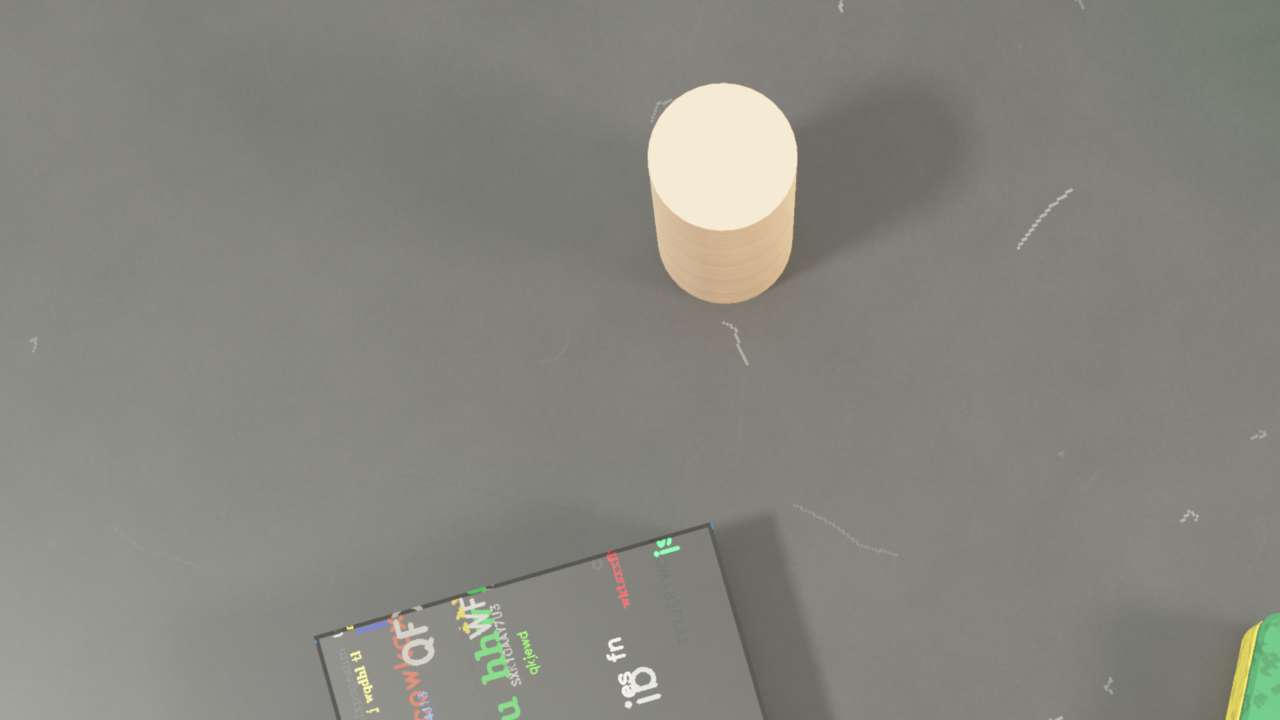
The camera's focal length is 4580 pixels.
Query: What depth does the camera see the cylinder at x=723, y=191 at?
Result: 28.7 in
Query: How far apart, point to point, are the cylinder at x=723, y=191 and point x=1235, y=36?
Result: 5.0 in
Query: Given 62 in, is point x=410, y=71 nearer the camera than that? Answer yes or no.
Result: Yes
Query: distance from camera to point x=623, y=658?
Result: 30.3 in
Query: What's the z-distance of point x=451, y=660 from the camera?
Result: 30.3 in
